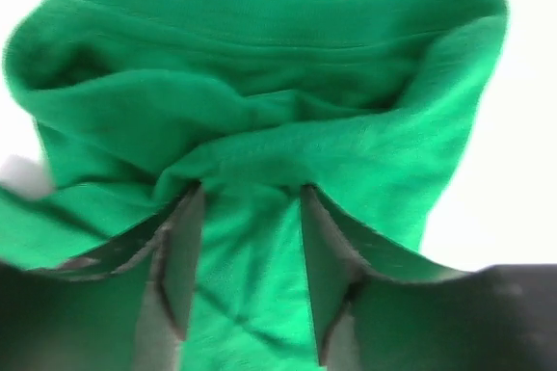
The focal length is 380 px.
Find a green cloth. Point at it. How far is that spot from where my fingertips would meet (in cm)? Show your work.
Where the fingertips would meet: pixel (249, 188), depth ~ 14.9 cm
Green cloth: pixel (162, 77), depth ~ 12.2 cm
Forward = object depth - fingertip depth = 12.2 - 14.9 = -2.7 cm
Right of the fingertips ~ -2.8 cm
Down from the fingertips ~ -3.9 cm
Straight-line distance = sqrt(forward**2 + right**2 + down**2) = sqrt((-2.7)**2 + (-2.8)**2 + (-3.9)**2) = 5.5 cm
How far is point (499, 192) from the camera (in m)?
0.225
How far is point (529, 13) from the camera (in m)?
0.169
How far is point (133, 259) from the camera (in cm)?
7.5
